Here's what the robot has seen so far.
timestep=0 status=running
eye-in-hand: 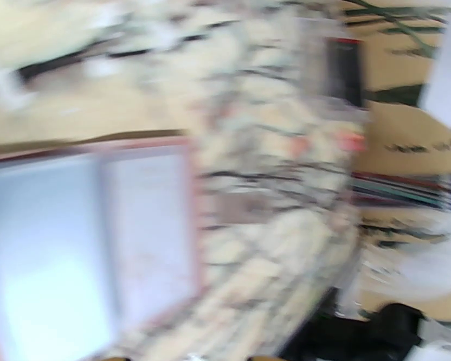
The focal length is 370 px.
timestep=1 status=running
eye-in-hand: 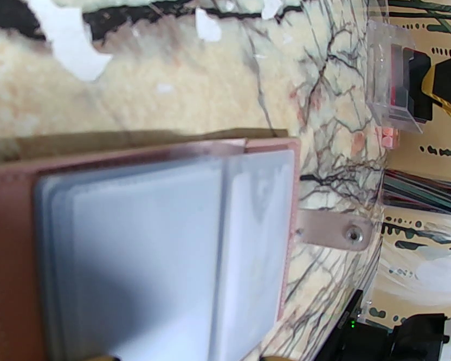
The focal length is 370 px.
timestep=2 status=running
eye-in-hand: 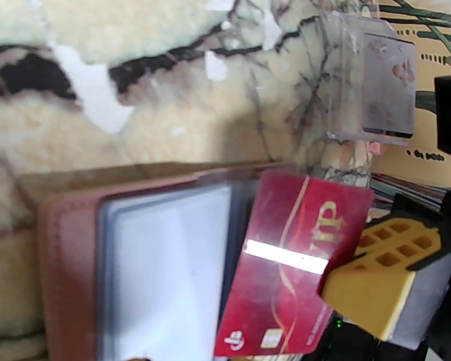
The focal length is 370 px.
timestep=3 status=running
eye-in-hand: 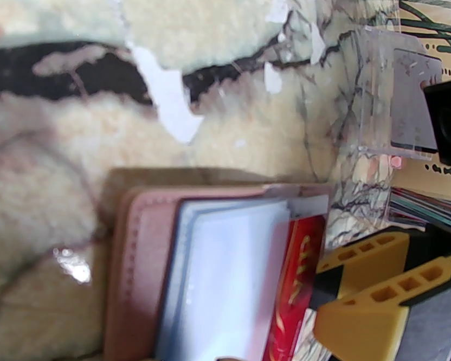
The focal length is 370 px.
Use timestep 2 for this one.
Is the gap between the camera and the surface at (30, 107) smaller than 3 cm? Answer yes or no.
No
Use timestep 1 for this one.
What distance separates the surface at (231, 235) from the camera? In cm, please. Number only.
12.7
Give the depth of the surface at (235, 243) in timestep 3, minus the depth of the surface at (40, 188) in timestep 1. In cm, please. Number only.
3.8
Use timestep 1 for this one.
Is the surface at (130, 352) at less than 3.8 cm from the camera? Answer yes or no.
No
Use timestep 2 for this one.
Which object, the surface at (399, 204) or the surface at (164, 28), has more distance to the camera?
surface at (399, 204)
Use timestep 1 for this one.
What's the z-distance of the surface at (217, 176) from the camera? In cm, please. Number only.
11.4
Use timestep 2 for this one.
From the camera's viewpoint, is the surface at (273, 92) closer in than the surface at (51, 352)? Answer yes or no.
No
